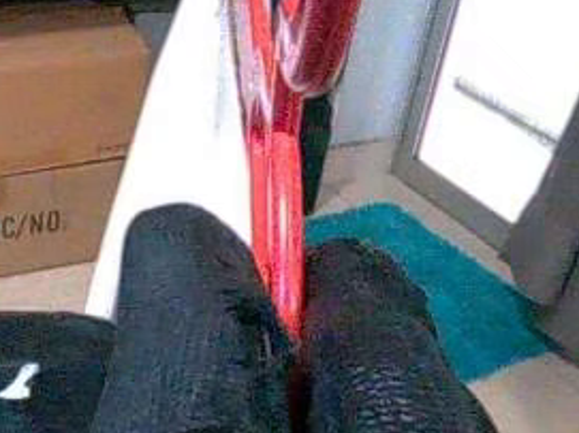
From the viewpoint of this photo, the spot at pixel (x=133, y=233) is 4 inches away.
Seen from the camera, the spot at pixel (x=385, y=412) lies at a depth of 3 inches.
The z-distance from the camera to the spot at pixel (x=278, y=316) is 3 inches.
